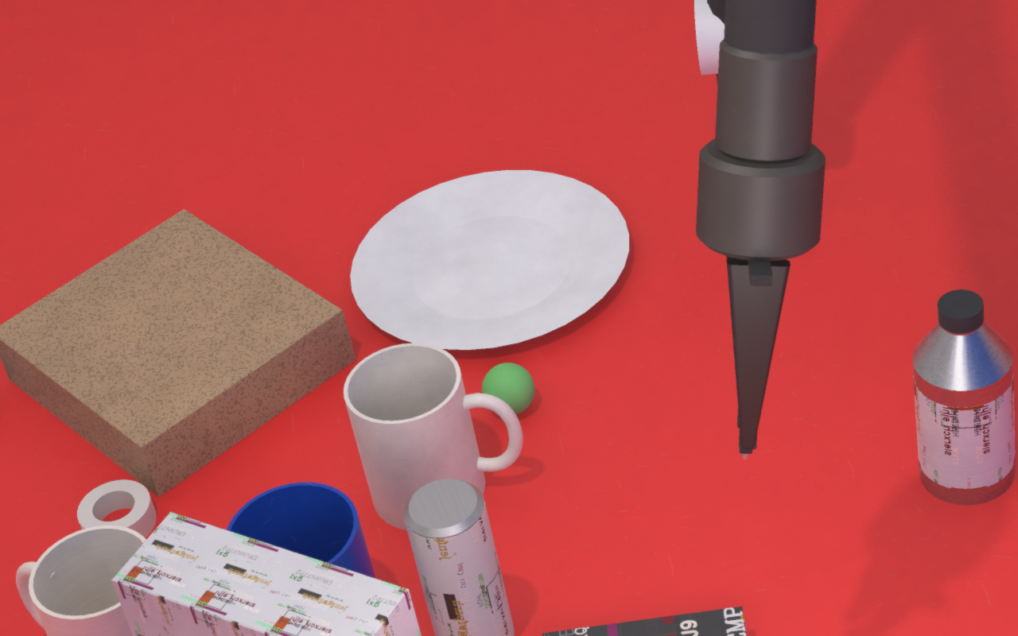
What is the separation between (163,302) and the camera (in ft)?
5.945

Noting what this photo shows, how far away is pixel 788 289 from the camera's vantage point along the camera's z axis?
5.863ft

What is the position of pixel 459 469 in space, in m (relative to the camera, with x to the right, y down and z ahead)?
(-0.035, 0.108, 1.626)

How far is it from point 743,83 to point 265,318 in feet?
2.154

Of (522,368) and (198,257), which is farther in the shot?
(198,257)

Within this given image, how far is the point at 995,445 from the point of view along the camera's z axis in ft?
5.090

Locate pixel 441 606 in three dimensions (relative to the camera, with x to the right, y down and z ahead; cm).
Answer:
(-4.4, 18.9, 150.1)

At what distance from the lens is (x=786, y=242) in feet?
4.061

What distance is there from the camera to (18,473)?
176.5 centimetres

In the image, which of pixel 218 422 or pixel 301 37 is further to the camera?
pixel 301 37

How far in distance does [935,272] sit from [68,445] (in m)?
0.688

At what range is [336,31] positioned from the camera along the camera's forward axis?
217.8cm

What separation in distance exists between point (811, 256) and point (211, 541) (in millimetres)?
654

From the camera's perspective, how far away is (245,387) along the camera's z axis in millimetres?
1732

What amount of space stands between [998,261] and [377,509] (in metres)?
0.521

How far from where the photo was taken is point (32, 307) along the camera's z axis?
72.21 inches

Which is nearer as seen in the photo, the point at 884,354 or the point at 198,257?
the point at 884,354
